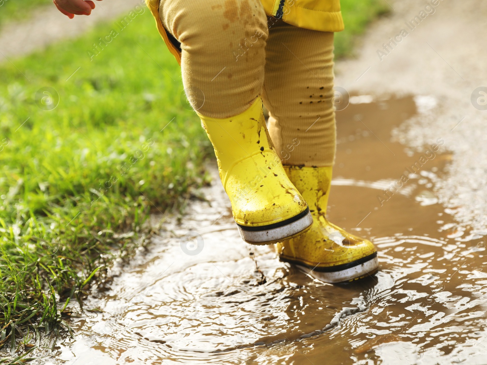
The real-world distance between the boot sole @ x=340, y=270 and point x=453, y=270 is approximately 155 millimetres.
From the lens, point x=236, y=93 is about 915 millimetres away.
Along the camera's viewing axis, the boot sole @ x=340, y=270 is 998 millimetres out.
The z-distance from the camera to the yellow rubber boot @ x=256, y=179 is 935 millimetres.
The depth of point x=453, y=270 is 1006 millimetres.
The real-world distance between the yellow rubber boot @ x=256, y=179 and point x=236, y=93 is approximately 111 millimetres.
